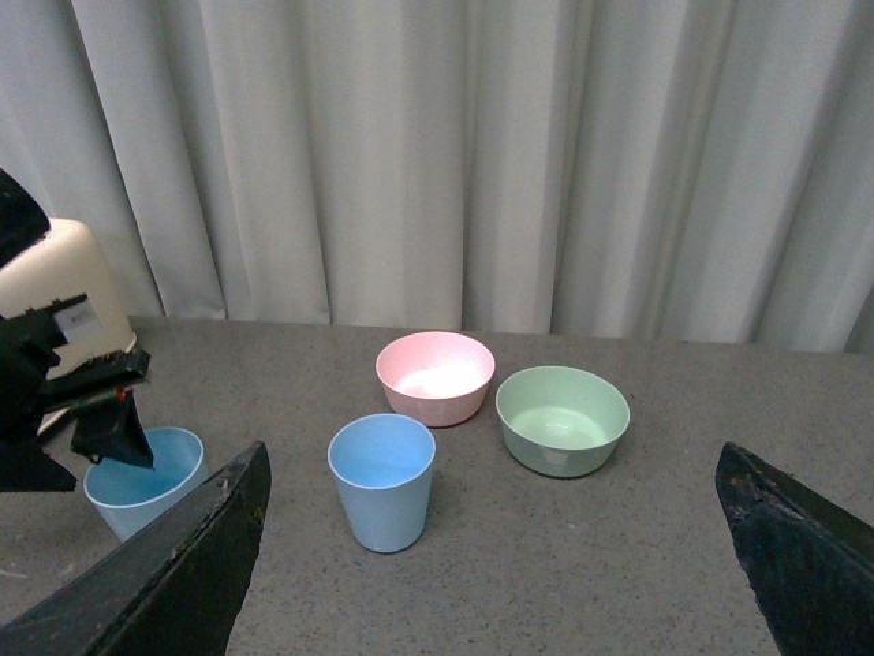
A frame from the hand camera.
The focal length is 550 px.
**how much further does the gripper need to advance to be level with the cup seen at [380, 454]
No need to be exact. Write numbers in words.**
Twenty-five centimetres

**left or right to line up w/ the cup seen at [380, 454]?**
Left

